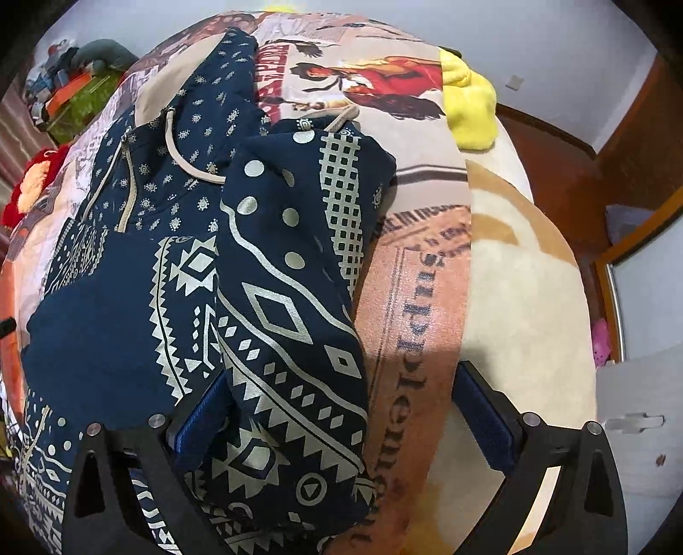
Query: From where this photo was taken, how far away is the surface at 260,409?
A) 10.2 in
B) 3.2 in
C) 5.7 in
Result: B
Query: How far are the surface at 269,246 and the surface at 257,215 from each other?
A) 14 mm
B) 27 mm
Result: A
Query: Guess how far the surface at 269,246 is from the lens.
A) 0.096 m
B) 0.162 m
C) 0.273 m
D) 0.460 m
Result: A
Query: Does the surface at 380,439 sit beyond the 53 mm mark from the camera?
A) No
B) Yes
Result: B
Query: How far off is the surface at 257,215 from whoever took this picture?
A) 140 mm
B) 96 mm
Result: B
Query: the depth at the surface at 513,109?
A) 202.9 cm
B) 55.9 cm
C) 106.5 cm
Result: C
